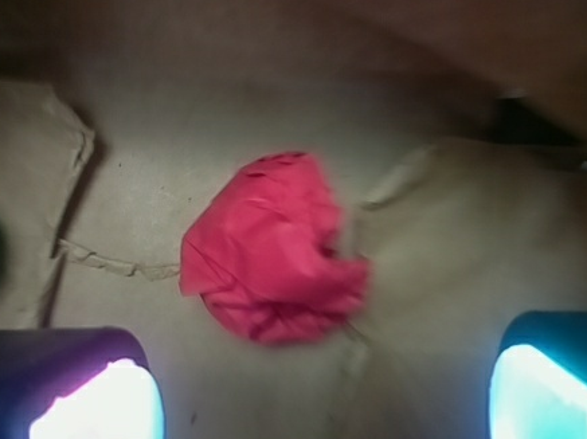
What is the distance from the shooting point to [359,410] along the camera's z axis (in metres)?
0.147

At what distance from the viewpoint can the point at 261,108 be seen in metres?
0.151

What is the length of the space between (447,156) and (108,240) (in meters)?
0.120

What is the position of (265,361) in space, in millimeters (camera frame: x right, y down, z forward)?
(-9, 47, 146)

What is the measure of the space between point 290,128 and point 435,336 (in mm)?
86

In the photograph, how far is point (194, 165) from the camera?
5.94 inches

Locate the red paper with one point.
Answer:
[273, 250]

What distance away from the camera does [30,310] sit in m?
0.145

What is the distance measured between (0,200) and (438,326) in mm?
154

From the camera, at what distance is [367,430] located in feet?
0.480

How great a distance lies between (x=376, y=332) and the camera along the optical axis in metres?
0.149

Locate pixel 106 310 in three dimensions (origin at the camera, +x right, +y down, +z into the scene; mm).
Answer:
(-61, 30, 146)

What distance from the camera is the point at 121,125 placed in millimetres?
151

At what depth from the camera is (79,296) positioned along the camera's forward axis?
0.146 metres
